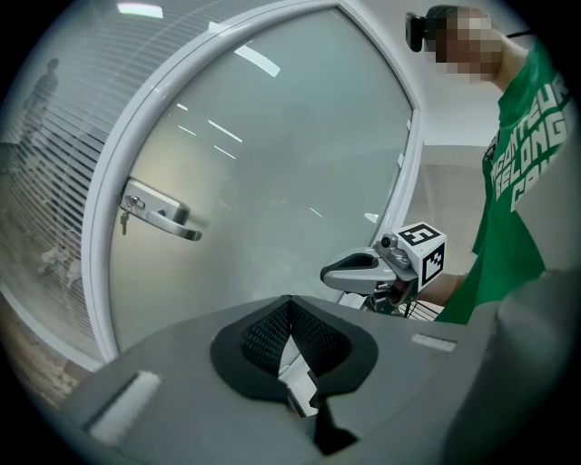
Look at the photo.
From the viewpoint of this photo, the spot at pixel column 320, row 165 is 0.40 metres away.
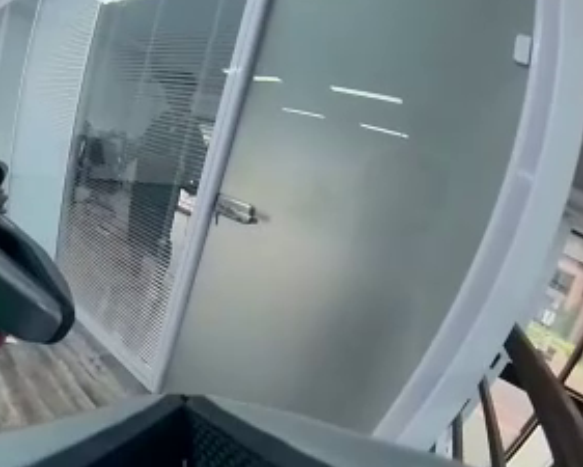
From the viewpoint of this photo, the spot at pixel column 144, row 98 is 1.29 metres away.
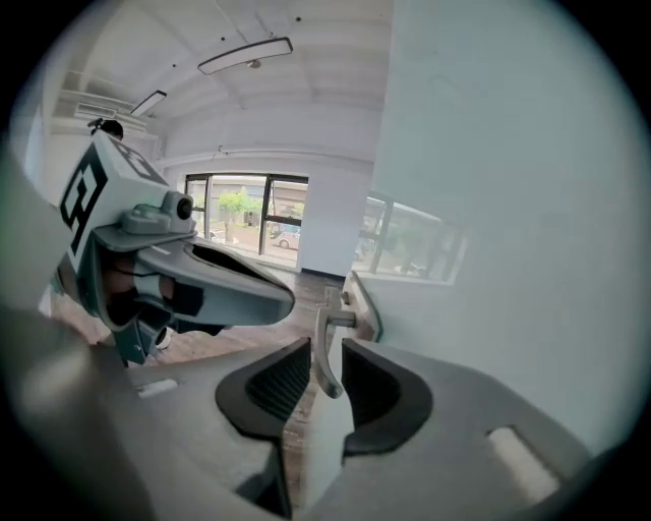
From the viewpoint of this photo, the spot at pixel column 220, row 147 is 2.17 metres away.
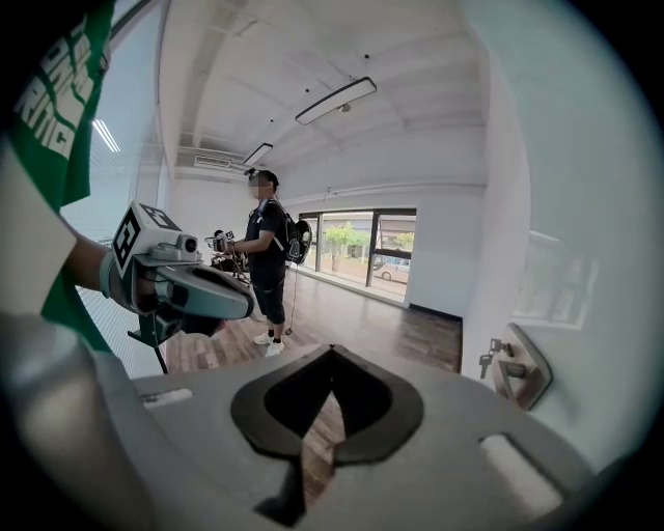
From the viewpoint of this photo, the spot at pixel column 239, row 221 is 4.39 metres away.
